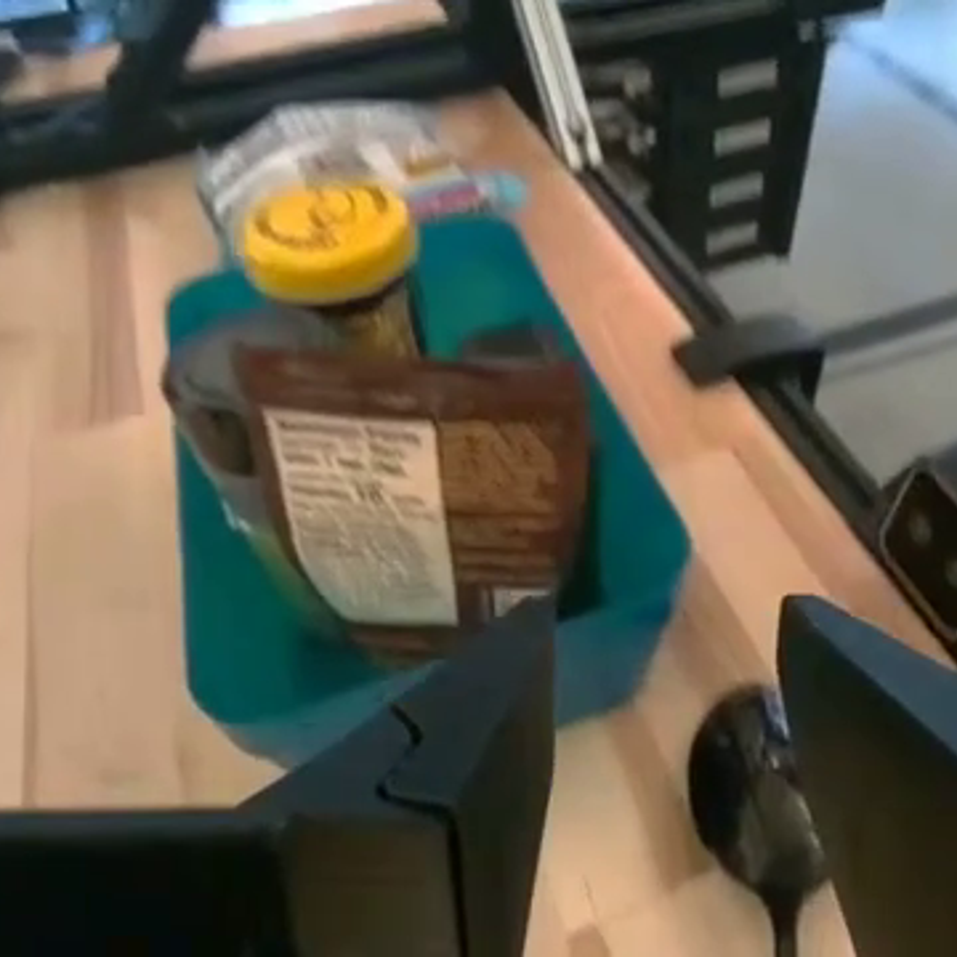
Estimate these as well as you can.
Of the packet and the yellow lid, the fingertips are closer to the yellow lid.
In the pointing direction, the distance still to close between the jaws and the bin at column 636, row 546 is 4.7 inches.
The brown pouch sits 4.4 inches from the gripper's fingertips.
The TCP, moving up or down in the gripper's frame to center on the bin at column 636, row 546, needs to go 1.6 inches down.
